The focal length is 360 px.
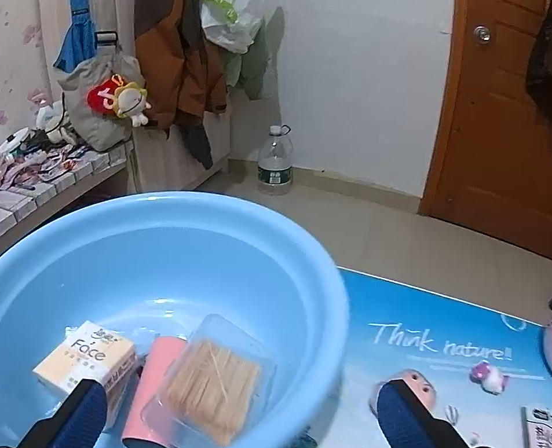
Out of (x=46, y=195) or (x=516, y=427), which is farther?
(x=46, y=195)

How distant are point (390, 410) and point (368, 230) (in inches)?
55.43

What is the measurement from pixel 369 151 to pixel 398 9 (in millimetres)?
672

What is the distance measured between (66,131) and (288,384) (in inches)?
45.69

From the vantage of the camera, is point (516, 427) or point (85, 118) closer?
point (516, 427)

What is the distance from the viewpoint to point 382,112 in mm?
1463

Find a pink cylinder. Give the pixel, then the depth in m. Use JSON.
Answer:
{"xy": [149, 384], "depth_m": 0.203}

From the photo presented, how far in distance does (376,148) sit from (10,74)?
152.9 centimetres

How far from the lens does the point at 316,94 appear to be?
1.530 meters

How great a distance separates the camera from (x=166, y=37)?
3.008 ft

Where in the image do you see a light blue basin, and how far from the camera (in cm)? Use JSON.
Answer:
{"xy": [154, 200], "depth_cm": 29.4}

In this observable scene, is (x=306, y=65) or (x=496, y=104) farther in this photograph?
(x=306, y=65)

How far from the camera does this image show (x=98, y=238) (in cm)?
27.7

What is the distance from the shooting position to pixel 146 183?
1239 mm

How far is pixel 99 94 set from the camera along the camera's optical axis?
0.889 meters

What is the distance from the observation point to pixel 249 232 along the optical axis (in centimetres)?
27.8

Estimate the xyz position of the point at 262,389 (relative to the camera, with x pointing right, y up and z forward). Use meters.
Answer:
(-0.008, -0.112, 0.223)

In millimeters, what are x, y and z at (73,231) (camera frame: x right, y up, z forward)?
(-169, -2, 264)

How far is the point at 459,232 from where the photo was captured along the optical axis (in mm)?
1497
